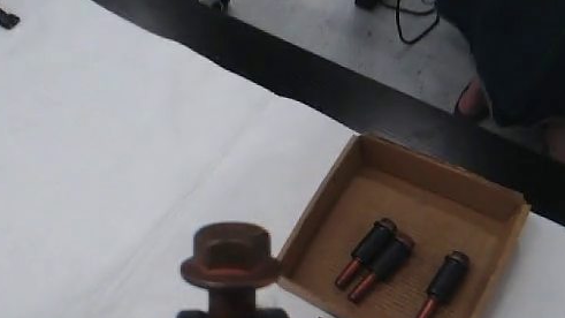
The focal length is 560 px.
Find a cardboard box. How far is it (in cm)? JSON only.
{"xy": [451, 210], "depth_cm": 50.5}
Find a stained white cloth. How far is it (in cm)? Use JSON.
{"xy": [47, 166], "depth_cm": 60.5}
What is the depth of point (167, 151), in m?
0.588
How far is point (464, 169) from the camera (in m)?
0.524
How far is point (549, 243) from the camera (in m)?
0.478
